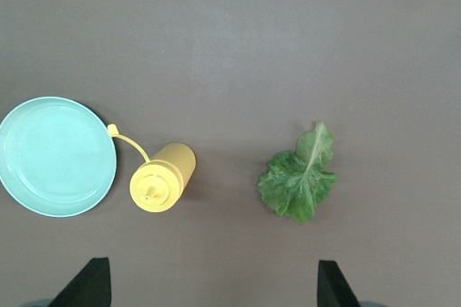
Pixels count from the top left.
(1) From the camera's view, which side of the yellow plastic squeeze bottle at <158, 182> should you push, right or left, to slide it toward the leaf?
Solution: left
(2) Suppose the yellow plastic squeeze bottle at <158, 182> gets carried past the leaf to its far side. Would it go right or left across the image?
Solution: right
